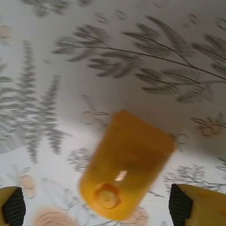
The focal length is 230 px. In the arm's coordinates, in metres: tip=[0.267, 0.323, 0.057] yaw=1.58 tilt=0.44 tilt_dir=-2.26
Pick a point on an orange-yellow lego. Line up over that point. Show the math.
Orange-yellow lego: pixel (126, 165)
Where the gripper would land: (105, 183)
Offset right in the picture ≈ 0.009 m
Offset up in the picture ≈ 0.008 m
Picture right, in the arm's axes = (cos(yaw), sin(yaw)) = (cos(1.58), sin(1.58)) = (-0.009, 1.000)
Picture up, in the arm's axes = (-sin(yaw), cos(yaw)) = (-1.000, -0.009)
Move = offset right * picture right + offset up * picture up = 0.009 * (-0.009, 1.000) + 0.008 * (-1.000, -0.009) = (-0.008, 0.009) m
New position = tip + move = (0.267, 0.323) + (-0.008, 0.009) = (0.259, 0.332) m
Length of the move = sqrt((-0.008)^2 + 0.009^2) = 0.012 m
Lined up to begin with (within 0.02 m)? 0.012 < 0.02, so yes
